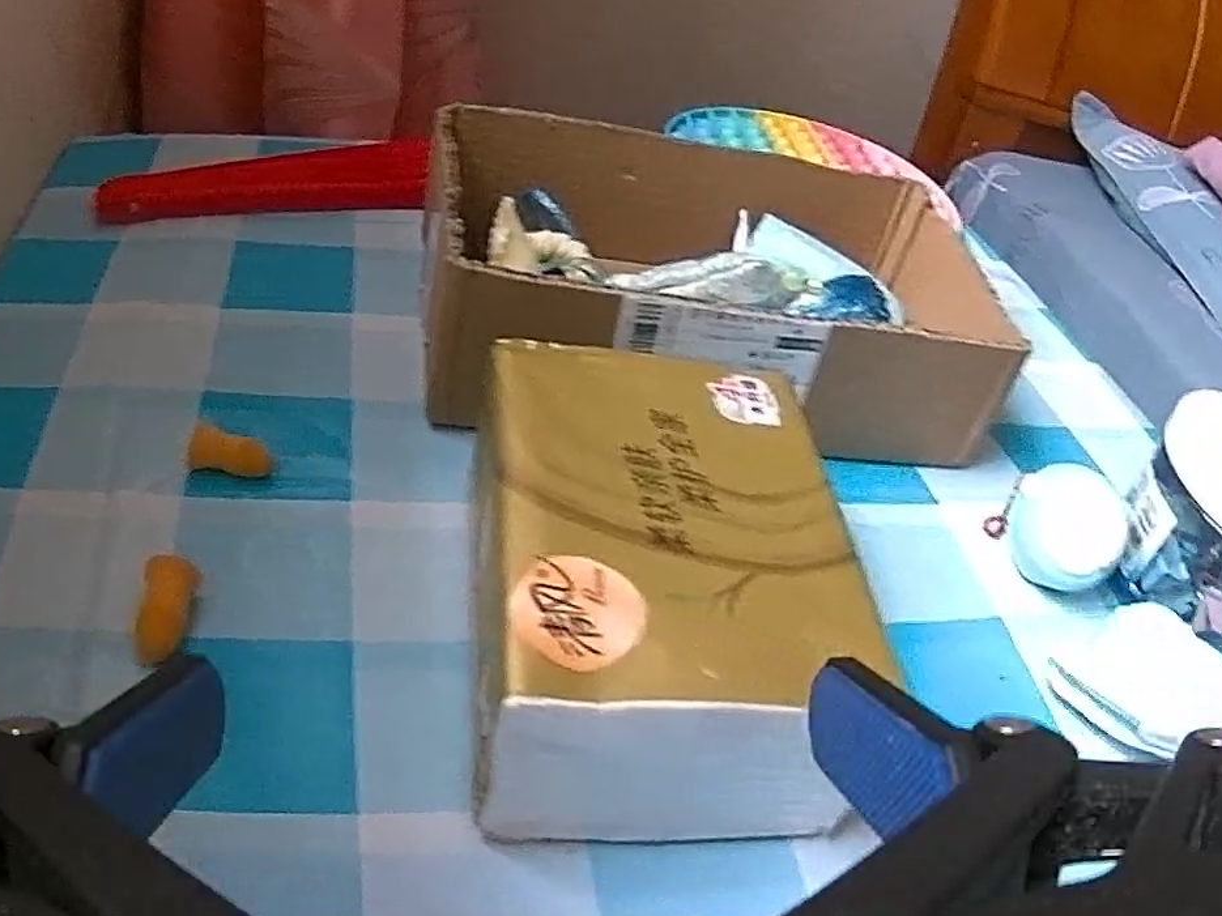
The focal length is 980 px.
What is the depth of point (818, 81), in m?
1.213
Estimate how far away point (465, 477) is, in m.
0.327
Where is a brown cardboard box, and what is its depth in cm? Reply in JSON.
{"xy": [889, 393], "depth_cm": 34.2}
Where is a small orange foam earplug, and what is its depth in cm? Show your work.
Location: (213, 447)
Endpoints: (186, 442), (274, 459)
Apparent size = √((274 - 186)² + (459 - 442)²) = 90 px
True size ≈ 3.0 cm
Distance from the camera = focal length × true size / apparent size = 980 × 3.0 / 90 = 32.7 cm
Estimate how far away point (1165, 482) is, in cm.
30.2
